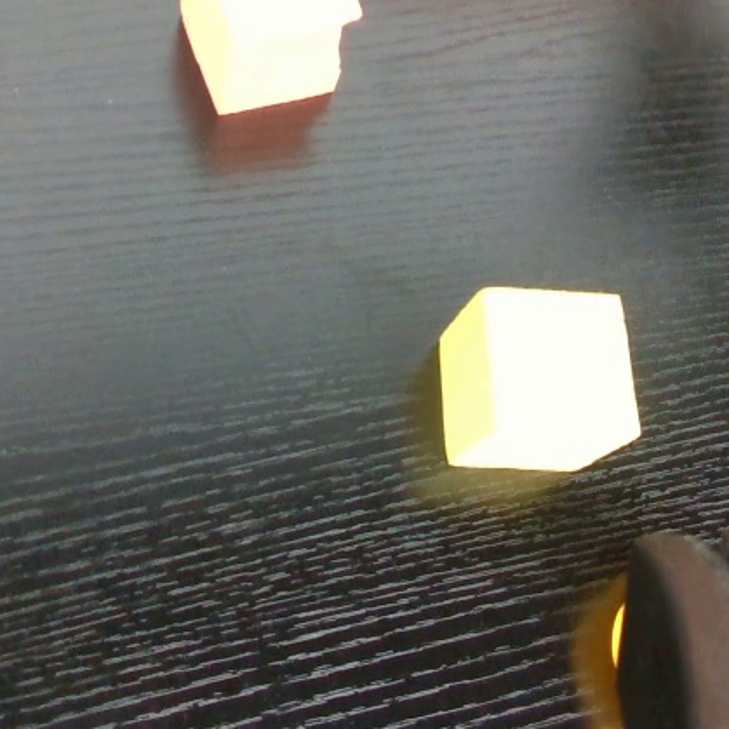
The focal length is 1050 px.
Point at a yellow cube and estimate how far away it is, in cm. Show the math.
Position in the image: (536, 359)
Edges: (442, 379), (632, 379)
Size in the image = 632 - 442 = 190 px
Actual size ≈ 4.9 cm
Distance from the camera = focal length × actual size / size in the image = 1050 × 4.9 / 190 = 27.1 cm
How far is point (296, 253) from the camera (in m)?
0.296
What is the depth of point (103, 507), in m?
0.258
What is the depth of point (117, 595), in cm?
25.1
